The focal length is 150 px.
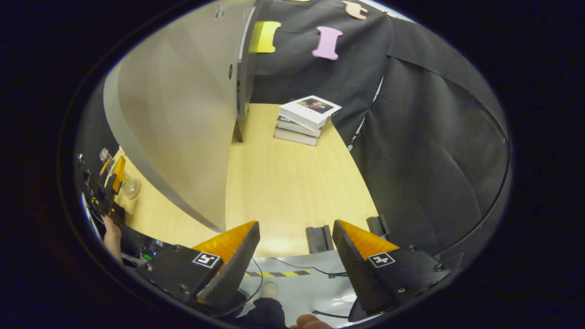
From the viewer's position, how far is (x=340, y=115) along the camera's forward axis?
37.29 inches

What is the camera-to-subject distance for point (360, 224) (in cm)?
37.1

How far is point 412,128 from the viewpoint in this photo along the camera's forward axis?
61.5 centimetres

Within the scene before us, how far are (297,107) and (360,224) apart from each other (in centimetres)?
49.5

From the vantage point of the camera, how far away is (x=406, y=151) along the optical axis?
27.11 inches

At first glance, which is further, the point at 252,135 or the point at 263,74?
the point at 263,74

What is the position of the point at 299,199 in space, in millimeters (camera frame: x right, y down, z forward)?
(14, 98, 398)

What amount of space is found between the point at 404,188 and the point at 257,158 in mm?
863

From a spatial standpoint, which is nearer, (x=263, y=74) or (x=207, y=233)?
(x=207, y=233)

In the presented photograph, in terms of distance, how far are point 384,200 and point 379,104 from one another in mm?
769

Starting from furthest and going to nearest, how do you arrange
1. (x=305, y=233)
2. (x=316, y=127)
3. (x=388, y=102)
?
1. (x=388, y=102)
2. (x=316, y=127)
3. (x=305, y=233)

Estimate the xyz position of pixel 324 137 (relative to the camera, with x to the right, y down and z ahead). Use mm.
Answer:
(126, -145, 595)

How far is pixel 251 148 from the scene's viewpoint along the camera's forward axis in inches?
19.37

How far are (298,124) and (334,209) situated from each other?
0.336 meters

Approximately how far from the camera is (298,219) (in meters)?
0.359

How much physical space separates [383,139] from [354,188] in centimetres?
65.9

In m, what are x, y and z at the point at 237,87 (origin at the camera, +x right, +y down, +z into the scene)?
(-0.149, -0.240, 0.315)

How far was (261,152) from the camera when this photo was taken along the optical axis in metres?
0.485

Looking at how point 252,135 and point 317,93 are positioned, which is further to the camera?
point 317,93

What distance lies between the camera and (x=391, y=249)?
0.076 meters

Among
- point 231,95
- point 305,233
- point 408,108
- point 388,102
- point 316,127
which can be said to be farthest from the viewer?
point 388,102

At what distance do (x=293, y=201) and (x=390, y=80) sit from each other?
3.398ft

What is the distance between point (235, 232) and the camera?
11.7 centimetres
